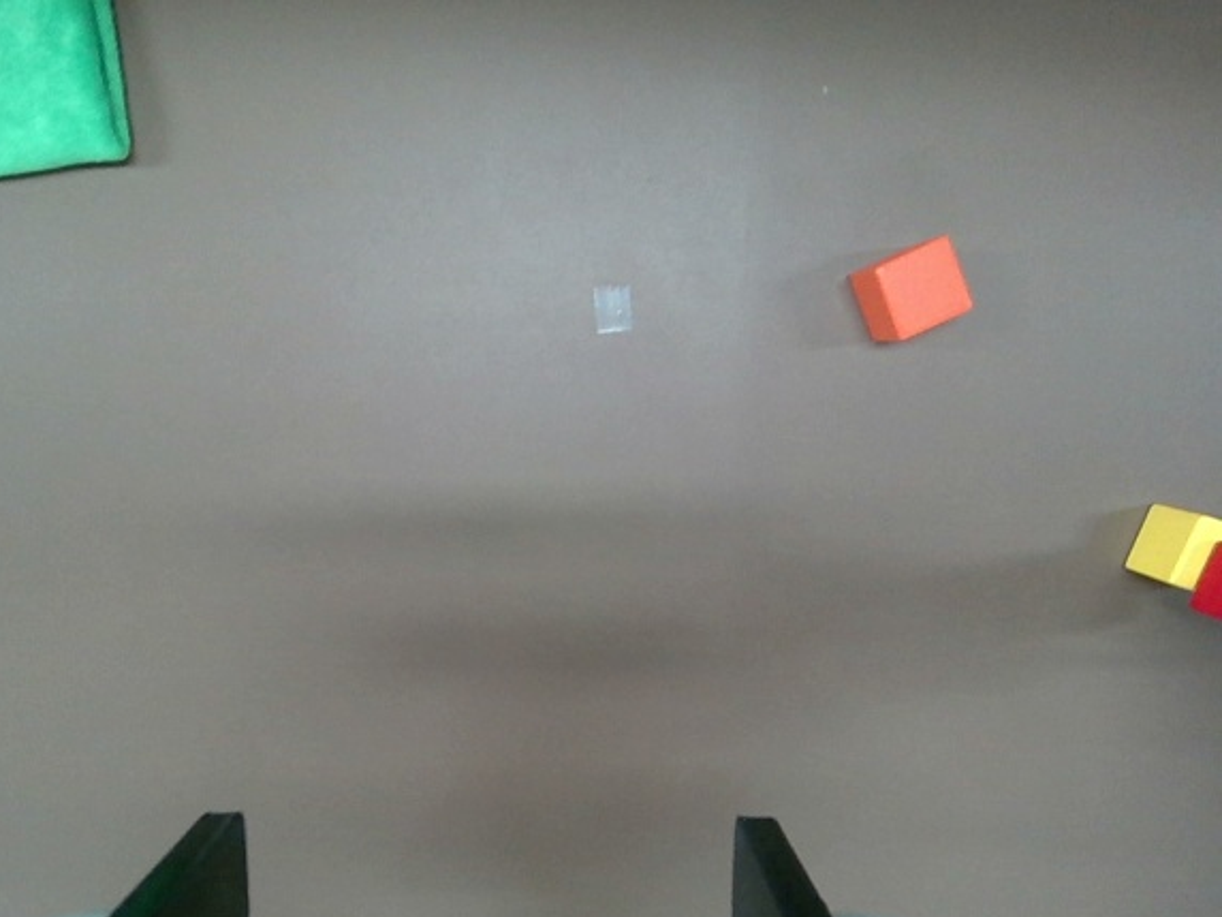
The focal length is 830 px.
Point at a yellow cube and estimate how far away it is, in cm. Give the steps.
Position in the image: (1176, 539)
Endpoints: (1163, 582), (1187, 511)
Apparent size = sqrt((1187 - 1163)^2 + (582 - 511)^2) = 75 px
Actual size: about 5.1 cm
Distance = focal length * actual size / apparent size = 830 * 5.1 / 75 = 56.4 cm
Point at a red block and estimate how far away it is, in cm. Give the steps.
Position in the image: (911, 289)
Endpoints: (897, 255), (927, 328)
Apparent size = sqrt((927 - 897)^2 + (328 - 255)^2) = 79 px
Actual size: about 5.0 cm
Distance = focal length * actual size / apparent size = 830 * 5.0 / 79 = 52.5 cm
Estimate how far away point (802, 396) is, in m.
0.576
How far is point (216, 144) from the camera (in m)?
0.549
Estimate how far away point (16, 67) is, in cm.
52.2
